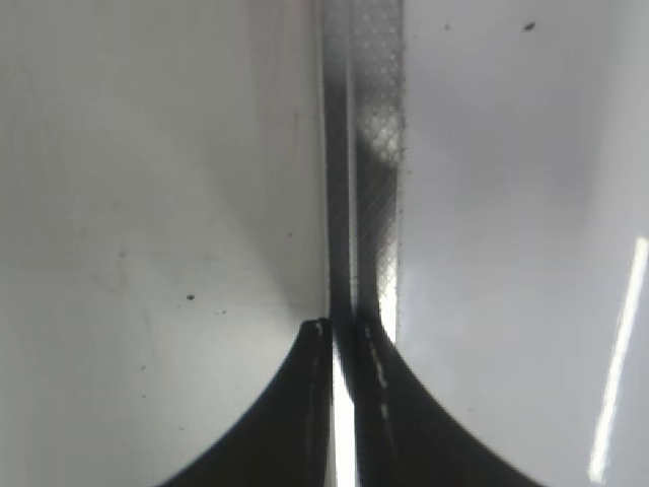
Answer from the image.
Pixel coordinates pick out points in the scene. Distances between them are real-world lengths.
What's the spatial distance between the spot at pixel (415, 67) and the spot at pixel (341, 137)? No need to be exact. The segment joining the spot at pixel (415, 67) and the spot at pixel (341, 137) has a length of 1 in.
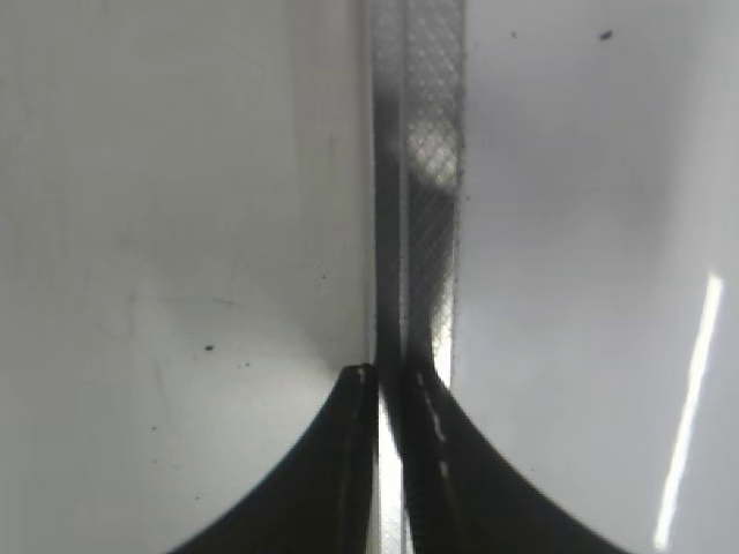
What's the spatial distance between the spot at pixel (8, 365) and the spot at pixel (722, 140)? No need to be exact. The segment joining the spot at pixel (8, 365) and the spot at pixel (722, 140) has a length of 6 in.
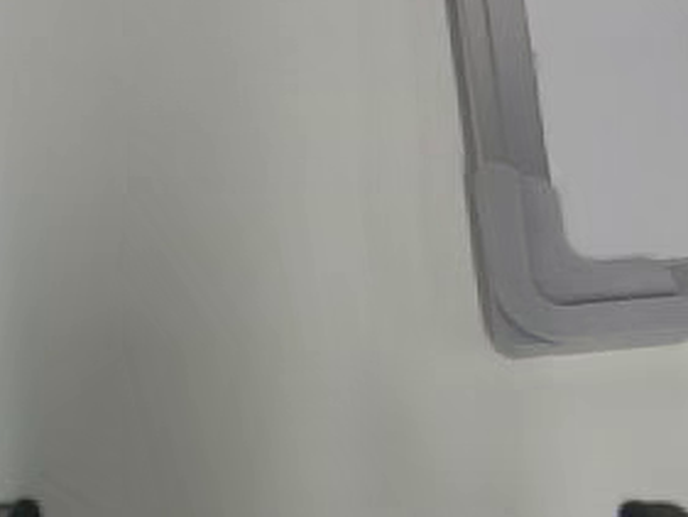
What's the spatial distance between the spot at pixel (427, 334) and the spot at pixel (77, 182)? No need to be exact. The segment joining the spot at pixel (427, 334) and the spot at pixel (77, 182) has a length of 4 in.
